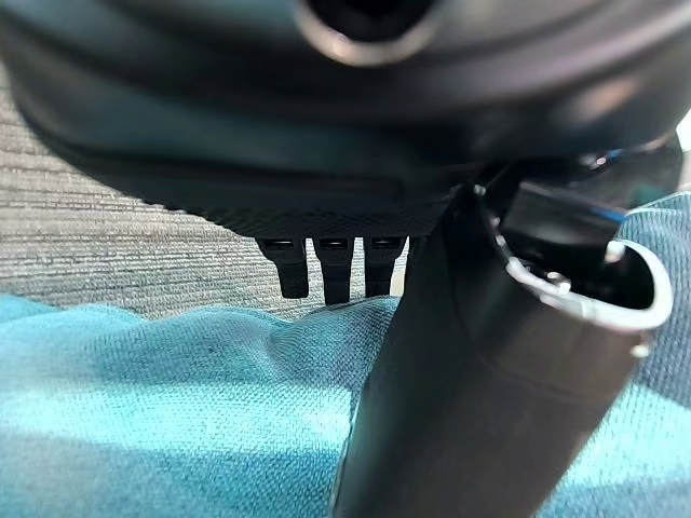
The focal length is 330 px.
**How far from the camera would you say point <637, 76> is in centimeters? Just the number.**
4.7

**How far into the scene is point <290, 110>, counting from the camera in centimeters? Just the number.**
5.2

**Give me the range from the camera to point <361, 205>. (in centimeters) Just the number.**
7.6

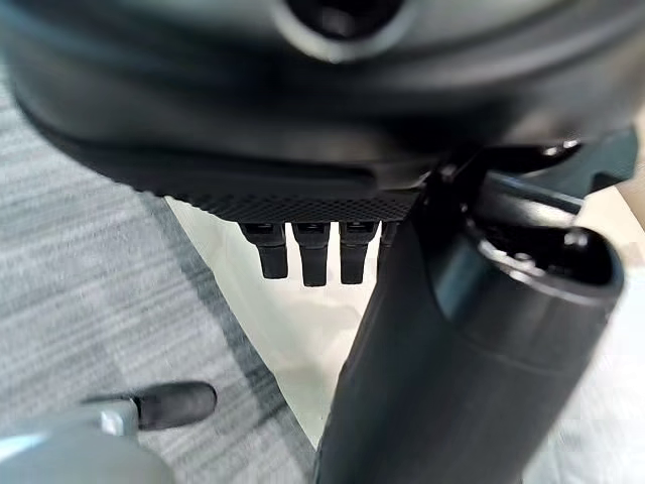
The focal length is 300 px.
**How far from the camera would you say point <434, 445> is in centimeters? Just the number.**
7.4

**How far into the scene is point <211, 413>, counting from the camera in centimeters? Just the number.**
52.4

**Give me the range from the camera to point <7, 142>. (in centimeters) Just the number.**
55.8

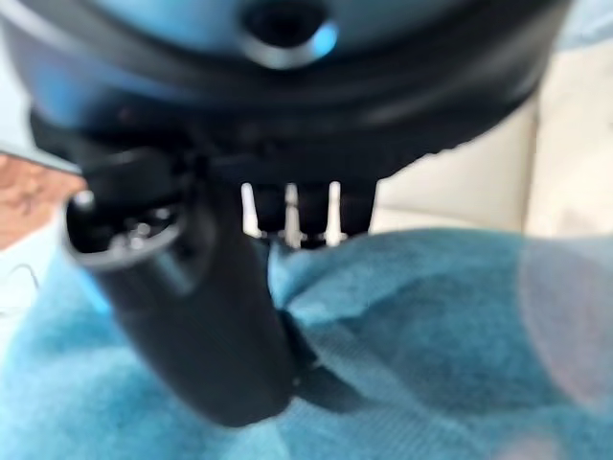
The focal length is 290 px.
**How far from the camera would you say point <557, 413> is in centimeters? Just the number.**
8.8

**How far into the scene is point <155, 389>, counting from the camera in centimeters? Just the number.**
11.8

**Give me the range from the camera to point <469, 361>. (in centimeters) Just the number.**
9.6

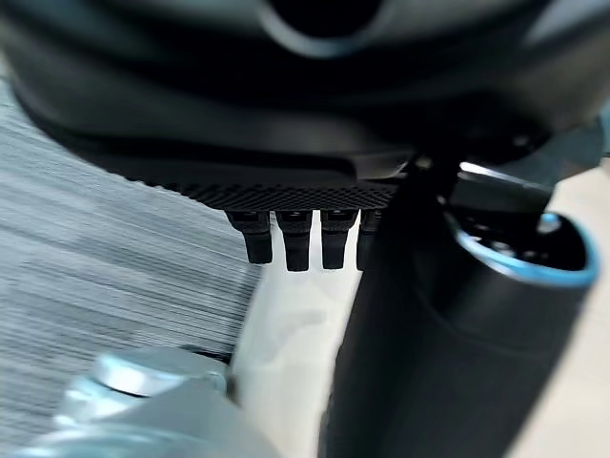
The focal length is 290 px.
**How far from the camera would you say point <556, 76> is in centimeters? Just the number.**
5.1

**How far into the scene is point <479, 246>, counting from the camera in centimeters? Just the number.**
6.1

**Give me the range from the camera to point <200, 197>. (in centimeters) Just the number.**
8.7

